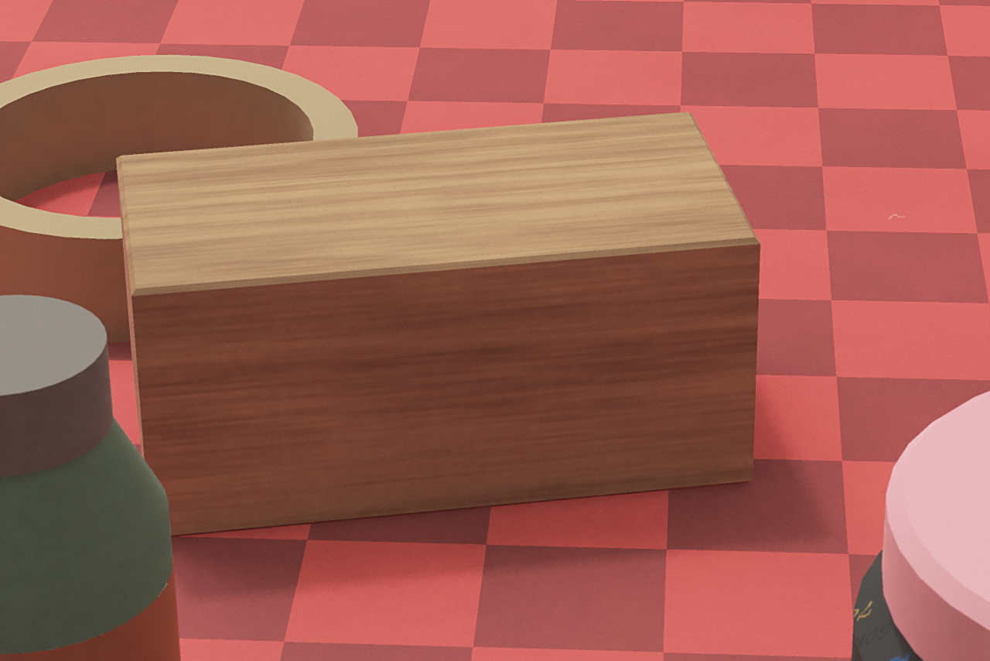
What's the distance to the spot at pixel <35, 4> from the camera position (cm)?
78.6

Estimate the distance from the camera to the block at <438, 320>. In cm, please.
54.1

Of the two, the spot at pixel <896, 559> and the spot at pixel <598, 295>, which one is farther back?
spot at pixel <598, 295>

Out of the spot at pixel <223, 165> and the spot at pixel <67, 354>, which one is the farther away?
spot at pixel <223, 165>

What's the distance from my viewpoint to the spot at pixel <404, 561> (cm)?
54.6

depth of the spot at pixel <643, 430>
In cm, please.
55.8

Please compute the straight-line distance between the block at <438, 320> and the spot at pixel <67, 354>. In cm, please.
12.9

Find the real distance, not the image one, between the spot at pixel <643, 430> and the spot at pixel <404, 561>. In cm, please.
5.2

